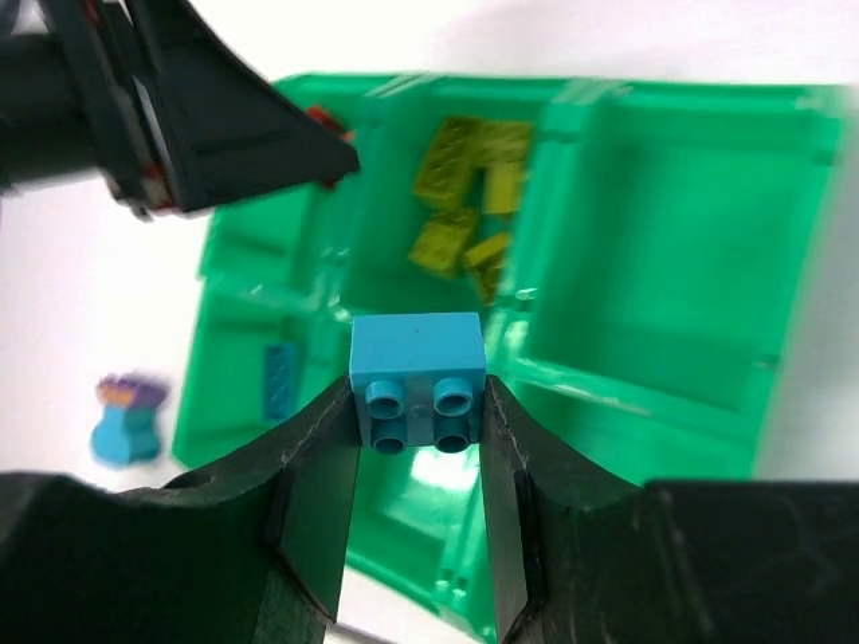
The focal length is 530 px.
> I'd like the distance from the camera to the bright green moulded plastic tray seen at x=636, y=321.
32.0 centimeters
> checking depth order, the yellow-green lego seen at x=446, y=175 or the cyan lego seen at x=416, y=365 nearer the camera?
the cyan lego
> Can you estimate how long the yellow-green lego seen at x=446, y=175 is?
6.6 centimeters
